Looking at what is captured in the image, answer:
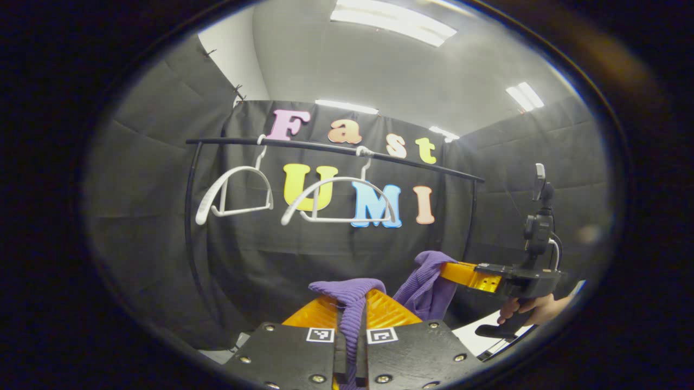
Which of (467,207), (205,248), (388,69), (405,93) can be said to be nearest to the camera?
(205,248)

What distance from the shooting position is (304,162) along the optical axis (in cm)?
106.6

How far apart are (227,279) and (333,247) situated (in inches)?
28.25

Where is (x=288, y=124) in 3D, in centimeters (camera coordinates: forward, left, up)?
(110.3, 41.8, 58.9)

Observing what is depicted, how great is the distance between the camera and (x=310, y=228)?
2.947 feet

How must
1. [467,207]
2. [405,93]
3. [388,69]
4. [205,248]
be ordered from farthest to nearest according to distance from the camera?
[405,93] → [388,69] → [467,207] → [205,248]

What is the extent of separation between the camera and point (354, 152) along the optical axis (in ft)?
1.321

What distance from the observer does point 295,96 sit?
8.216 ft

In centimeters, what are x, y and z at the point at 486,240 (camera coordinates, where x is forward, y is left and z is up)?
(91.2, -100.3, -36.0)

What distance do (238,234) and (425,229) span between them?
1.180m

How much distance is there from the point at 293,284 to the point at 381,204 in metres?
0.748

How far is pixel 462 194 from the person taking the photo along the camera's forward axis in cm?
106.2

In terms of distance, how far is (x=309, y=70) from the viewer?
1.836 m

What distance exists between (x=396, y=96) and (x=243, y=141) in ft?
8.420

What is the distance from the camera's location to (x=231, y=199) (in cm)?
90.0

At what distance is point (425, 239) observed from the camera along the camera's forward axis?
3.500 feet

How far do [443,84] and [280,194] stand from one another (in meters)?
2.390

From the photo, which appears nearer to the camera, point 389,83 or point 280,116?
point 280,116

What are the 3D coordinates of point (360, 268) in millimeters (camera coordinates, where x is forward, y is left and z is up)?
(918, -81, -472)

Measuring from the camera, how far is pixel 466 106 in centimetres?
171.6

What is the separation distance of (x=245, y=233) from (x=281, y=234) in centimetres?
21.8

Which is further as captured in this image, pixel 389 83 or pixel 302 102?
pixel 389 83

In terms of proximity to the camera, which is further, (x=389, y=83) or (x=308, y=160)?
(x=389, y=83)
